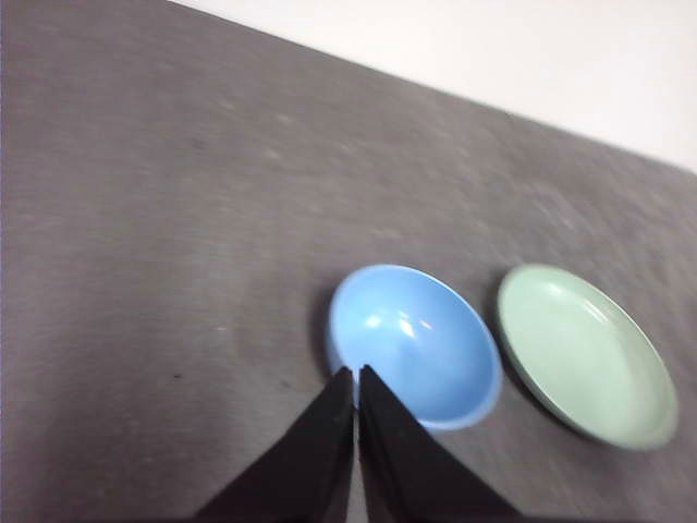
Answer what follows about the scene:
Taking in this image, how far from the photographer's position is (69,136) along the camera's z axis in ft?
1.368

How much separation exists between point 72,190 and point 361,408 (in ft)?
1.196

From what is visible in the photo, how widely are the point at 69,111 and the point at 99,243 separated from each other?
153 millimetres

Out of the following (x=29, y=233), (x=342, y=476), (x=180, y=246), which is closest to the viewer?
(x=342, y=476)

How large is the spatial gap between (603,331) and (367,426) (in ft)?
1.706

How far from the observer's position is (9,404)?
0.275m

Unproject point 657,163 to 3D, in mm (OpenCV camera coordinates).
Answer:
(618, -202, 1023)

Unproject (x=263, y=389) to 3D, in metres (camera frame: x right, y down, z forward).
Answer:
(-0.065, 0.088, 0.343)

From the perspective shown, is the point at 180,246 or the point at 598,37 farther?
the point at 598,37

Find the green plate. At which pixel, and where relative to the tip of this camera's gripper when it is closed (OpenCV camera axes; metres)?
(588,353), offset (0.238, 0.065, 0.389)

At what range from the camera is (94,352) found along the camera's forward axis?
312mm

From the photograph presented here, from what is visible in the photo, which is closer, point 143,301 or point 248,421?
point 248,421

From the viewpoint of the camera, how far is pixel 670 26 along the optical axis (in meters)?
0.790

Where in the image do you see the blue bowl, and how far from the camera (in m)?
(419, 339), 0.411 m

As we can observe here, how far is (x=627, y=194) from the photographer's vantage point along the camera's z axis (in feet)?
2.796

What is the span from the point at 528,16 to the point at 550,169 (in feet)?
0.747

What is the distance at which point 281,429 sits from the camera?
12.97 inches

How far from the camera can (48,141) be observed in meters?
0.406

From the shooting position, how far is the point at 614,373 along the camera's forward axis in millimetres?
509
